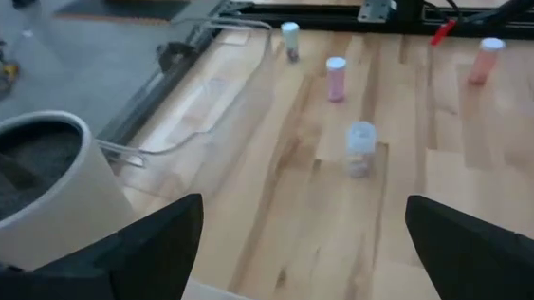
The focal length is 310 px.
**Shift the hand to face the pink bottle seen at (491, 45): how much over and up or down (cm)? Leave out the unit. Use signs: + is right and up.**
27.5, 5.3

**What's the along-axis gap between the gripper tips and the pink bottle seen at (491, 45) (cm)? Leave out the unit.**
33.7

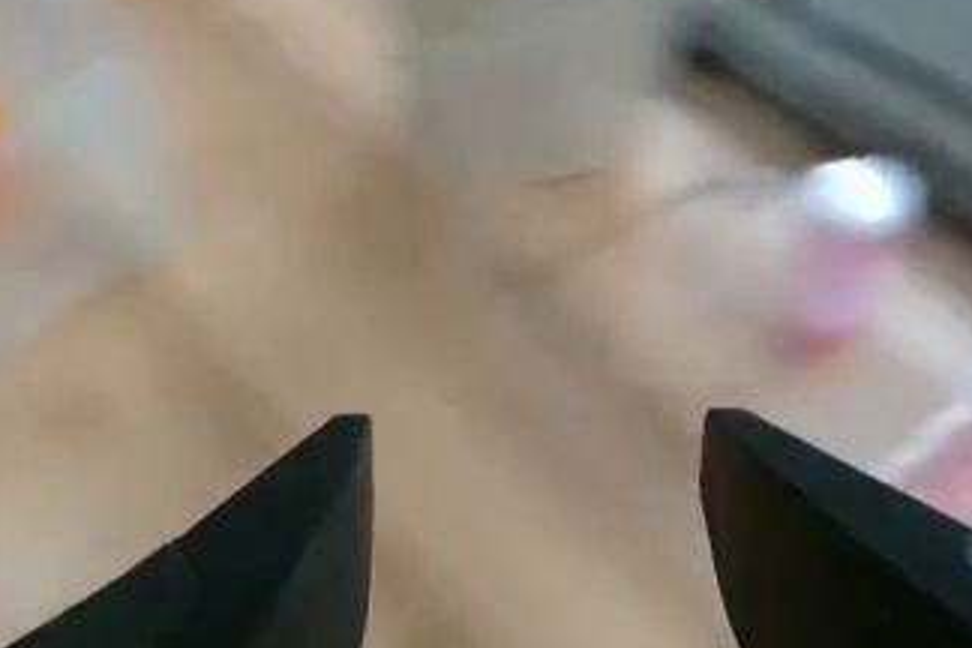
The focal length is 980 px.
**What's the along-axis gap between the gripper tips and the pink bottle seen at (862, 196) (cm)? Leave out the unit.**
17.0

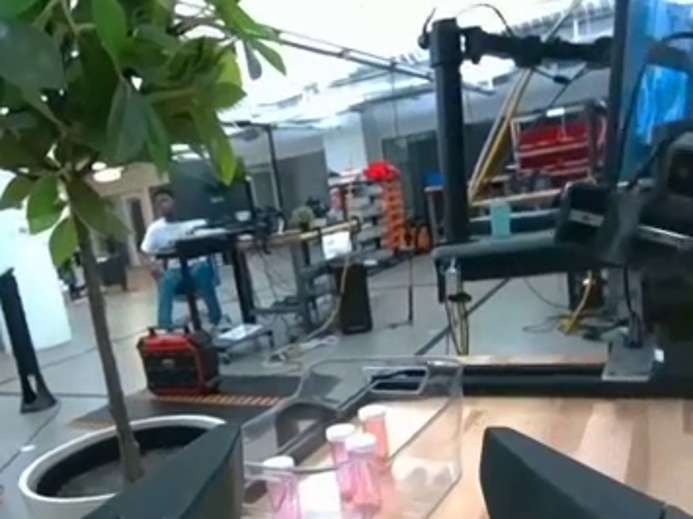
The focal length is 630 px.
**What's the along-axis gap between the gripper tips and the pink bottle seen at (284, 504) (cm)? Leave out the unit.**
34.4

